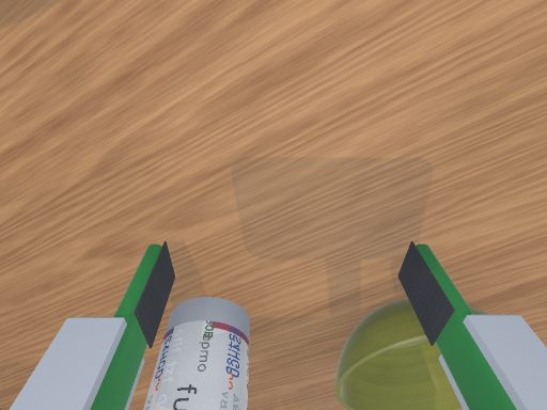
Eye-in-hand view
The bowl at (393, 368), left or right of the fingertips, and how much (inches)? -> Approximately 3.0 inches right.
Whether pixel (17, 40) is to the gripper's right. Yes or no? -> no
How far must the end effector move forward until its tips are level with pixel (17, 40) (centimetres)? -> Close to 1.2 centimetres.
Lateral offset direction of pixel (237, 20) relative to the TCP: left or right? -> Going by the photo, left.
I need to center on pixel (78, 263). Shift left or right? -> Left, no doubt.
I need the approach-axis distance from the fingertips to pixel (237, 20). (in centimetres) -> Still 1.3 centimetres.
